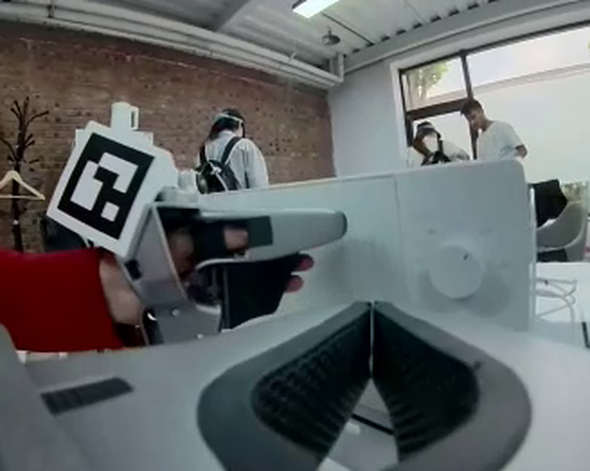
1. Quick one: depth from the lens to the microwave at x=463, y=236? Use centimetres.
15.7
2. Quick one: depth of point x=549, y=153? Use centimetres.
190.1
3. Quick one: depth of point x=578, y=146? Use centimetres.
165.3
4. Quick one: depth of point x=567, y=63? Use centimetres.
146.4
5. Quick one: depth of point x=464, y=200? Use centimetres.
15.2
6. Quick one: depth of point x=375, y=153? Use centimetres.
329.6
